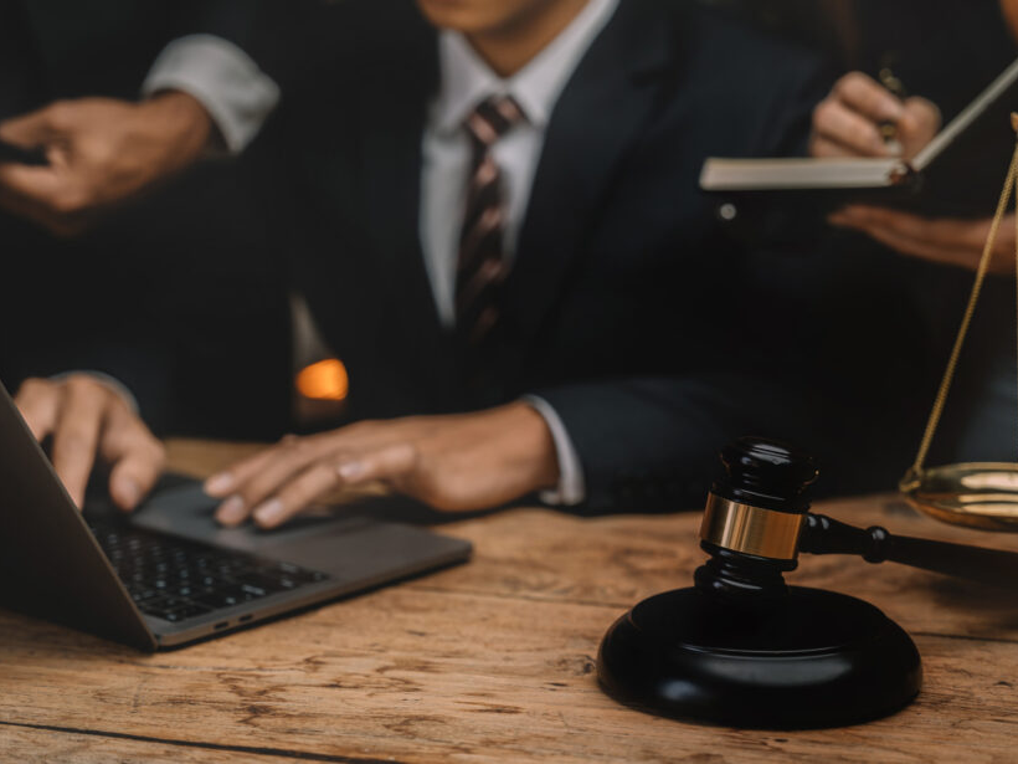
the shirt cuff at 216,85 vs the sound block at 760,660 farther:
the shirt cuff
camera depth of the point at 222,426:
90.9 centimetres
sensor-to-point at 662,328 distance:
80.5 centimetres
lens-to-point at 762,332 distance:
80.2 centimetres
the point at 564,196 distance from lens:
81.0 centimetres
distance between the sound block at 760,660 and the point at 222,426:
48.9 centimetres
